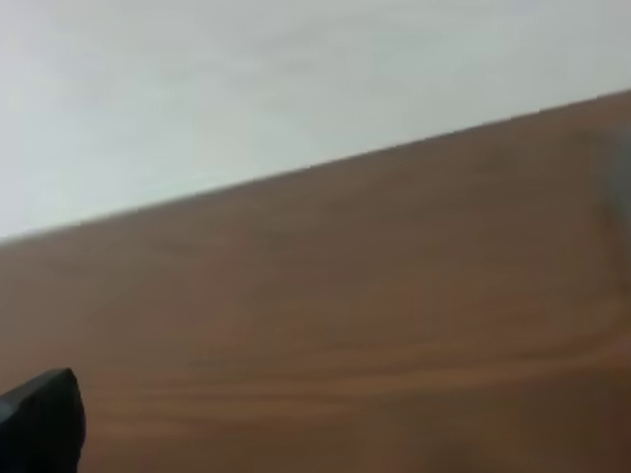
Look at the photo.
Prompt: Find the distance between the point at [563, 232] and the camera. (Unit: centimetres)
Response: I'd say 40 centimetres.

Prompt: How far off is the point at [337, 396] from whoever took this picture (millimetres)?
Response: About 348 millimetres.

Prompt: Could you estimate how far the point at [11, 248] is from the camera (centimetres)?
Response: Estimated at 74 centimetres.

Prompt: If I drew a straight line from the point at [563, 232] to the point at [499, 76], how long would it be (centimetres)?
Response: About 22 centimetres.

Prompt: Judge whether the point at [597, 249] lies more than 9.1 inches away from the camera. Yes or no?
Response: yes

